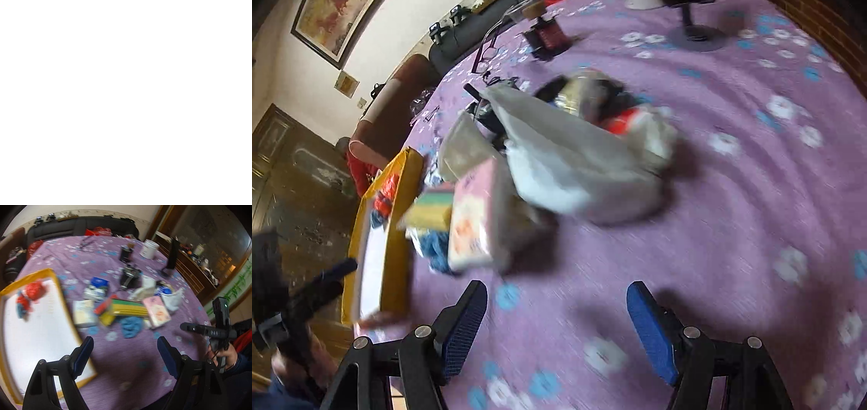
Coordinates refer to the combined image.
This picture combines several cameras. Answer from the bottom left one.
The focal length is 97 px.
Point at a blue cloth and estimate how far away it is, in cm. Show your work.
Position in the image: (130, 326)
Edges: (130, 316), (133, 337)
Size in the image = √((133 − 130)² + (337 − 316)²) = 21 px
Actual size ≈ 4.9 cm
Distance = focal length × actual size / size in the image = 97 × 4.9 / 21 = 22.6 cm
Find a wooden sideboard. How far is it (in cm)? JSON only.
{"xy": [196, 271], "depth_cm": 80.3}
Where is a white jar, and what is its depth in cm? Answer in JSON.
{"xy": [149, 248], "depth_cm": 45.3}
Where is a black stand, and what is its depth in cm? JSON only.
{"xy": [171, 255], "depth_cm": 36.8}
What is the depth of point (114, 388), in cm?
14.8
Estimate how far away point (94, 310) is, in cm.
20.4
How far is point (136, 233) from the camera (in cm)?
124.9
